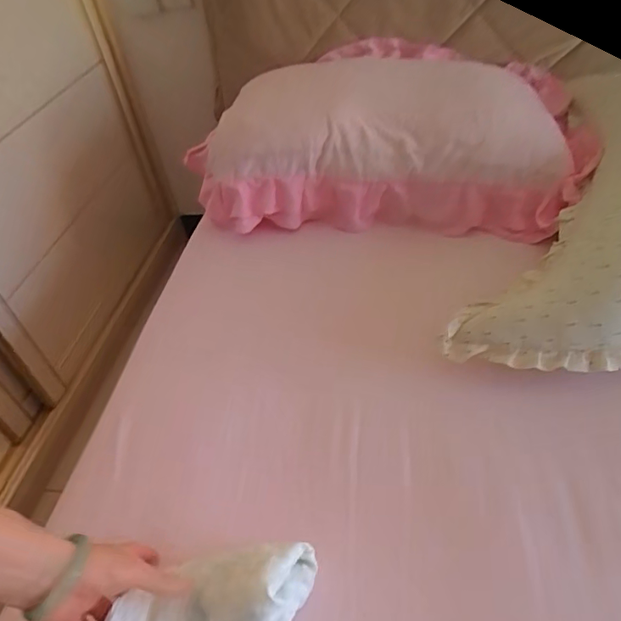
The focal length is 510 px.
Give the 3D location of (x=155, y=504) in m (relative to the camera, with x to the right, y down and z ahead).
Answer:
(-0.208, 0.261, 0.686)

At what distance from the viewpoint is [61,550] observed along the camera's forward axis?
1.297 feet

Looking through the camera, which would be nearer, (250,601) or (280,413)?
(250,601)

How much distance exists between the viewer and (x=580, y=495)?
603 millimetres

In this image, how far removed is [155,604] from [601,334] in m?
0.569

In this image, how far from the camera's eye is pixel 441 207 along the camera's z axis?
0.893 m

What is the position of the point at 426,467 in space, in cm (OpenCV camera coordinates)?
(15.2, 20.5, 66.8)

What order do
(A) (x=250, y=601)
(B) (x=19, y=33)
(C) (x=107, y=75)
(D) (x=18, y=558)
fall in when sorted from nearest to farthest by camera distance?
(D) (x=18, y=558) → (A) (x=250, y=601) → (B) (x=19, y=33) → (C) (x=107, y=75)

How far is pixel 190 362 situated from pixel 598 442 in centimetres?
55.1

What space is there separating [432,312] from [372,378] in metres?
0.246

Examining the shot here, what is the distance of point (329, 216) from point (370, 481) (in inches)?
19.32

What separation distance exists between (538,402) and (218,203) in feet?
2.097

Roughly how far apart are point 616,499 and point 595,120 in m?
0.681

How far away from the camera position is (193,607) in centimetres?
47.0

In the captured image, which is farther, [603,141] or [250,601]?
[603,141]

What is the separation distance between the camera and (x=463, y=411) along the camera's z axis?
2.173 feet

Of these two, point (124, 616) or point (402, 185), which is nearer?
point (124, 616)

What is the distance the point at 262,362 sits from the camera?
29.87 inches

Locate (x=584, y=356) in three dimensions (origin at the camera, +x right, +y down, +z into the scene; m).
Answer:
(0.336, 0.057, 0.625)

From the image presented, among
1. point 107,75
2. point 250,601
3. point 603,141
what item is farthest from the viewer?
point 107,75

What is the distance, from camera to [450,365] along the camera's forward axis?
2.211ft

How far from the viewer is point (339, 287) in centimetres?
95.8

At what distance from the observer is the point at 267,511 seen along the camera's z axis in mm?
682
